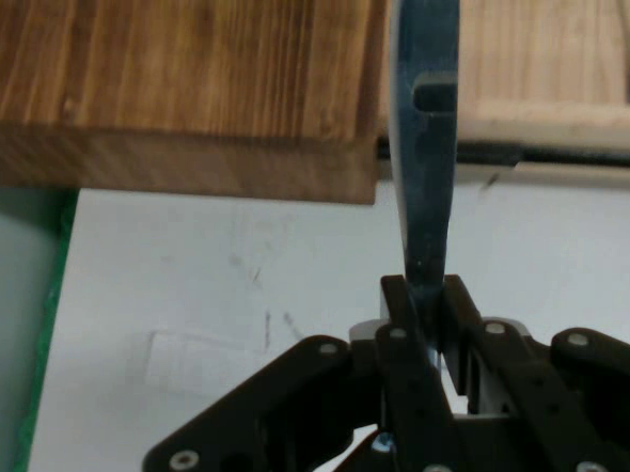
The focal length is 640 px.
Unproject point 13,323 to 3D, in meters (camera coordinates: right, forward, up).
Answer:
(-0.325, 0.706, -0.094)

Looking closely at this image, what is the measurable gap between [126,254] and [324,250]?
164 millimetres

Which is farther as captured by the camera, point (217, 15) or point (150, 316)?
point (150, 316)

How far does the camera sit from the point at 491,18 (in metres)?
0.551

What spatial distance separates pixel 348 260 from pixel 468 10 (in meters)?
0.239

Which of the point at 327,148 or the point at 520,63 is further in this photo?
the point at 520,63

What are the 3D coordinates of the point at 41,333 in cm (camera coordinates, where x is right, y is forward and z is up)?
(-31.7, 75.8, -11.3)

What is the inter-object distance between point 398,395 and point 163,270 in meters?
0.441

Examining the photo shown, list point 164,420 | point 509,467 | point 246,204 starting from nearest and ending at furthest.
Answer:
point 509,467
point 164,420
point 246,204

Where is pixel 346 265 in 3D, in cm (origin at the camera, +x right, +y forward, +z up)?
(2.6, 52.6, -2.4)

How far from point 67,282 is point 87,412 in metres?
0.107

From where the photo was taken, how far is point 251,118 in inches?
16.86

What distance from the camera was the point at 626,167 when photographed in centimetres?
47.4

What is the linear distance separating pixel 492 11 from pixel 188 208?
0.309m

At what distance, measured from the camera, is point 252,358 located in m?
0.501

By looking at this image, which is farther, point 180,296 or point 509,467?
point 180,296

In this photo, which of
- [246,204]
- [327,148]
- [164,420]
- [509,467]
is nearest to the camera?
[509,467]

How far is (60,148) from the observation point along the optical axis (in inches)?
18.83

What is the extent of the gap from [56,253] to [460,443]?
0.751 meters

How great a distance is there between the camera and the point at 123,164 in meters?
0.500

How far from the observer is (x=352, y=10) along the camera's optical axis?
1.445 ft

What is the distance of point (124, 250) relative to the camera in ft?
1.779

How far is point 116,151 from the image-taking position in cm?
47.1
